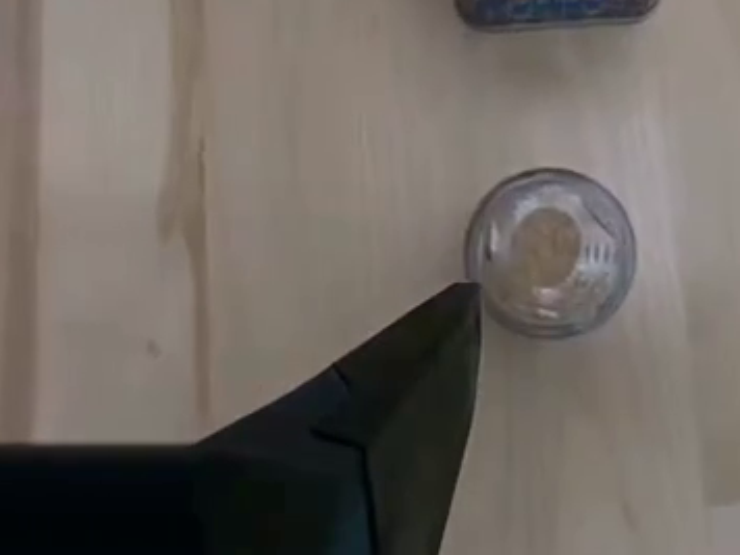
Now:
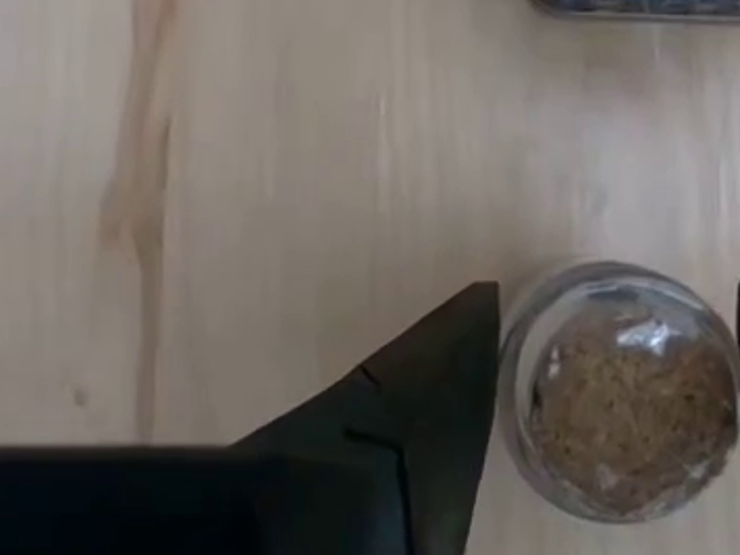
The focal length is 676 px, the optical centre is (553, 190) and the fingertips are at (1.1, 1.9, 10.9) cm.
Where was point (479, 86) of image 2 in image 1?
[433, 91]
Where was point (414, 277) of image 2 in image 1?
[396, 243]
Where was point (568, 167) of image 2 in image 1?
[505, 144]
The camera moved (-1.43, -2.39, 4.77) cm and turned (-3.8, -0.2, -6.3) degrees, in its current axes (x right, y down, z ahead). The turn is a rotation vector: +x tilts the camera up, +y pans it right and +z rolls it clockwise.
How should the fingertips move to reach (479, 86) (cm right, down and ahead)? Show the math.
Match in image 1: (433, 91)
Lens distortion: small
Corrected for the turn = (433, 91) rotated by (3.8, 0.2, 6.3) degrees = (448, 32)
Parallax in y = 32 - 86 = -54 px
Pixels from centre = 32 - 190 = -158 px
Depth = (focal length * move down - pixels from centre * move ahead) / parallax = (676 * (-2.39) - (-158) * 4.77) / (-54) = (-1615.64 - (-753.66)) / (-54) = -861.98 / (-54) = 16.0 cm
Right of the camera = (x - centre x) * depth / focal length = (479 - 553) * 16.0 / 676 = -1.8 cm
Down from the camera = (y - centre y) * depth / focal length = (86 - 190) * 16.0 / 676 = -2.5 cm
From the fingertips = (right, down, depth) - fingertips = (-1.8, -2.5, 16.0) - (1.1, 1.9, 10.9) = (-2.9, -4.4, 5.1) cm
Between the fingers? no
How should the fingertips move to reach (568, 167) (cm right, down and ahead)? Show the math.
Match in image 1: (505, 144)
Lens distortion: small
Corrected for the turn = (505, 144) rotated by (3.8, 0.2, 6.3) degrees = (515, 94)
Parallax in y = 94 - 167 = -73 px
Pixels from centre = 94 - 190 = -96 px
Depth = (focal length * move down - pixels from centre * move ahead) / parallax = (676 * (-2.39) - (-96) * 4.77) / (-73) = (-1615.64 - (-457.92)) / (-73) = -1157.72 / (-73) = 15.9 cm
Right of the camera = (x - centre x) * depth / focal length = (568 - 553) * 15.9 / 676 = 0.4 cm
Down from the camera = (y - centre y) * depth / focal length = (167 - 190) * 15.9 / 676 = -0.5 cm
From the fingertips = (right, down, depth) - fingertips = (0.4, -0.5, 15.9) - (1.1, 1.9, 10.9) = (-0.7, -2.4, 5.0) cm
Between the fingers? no
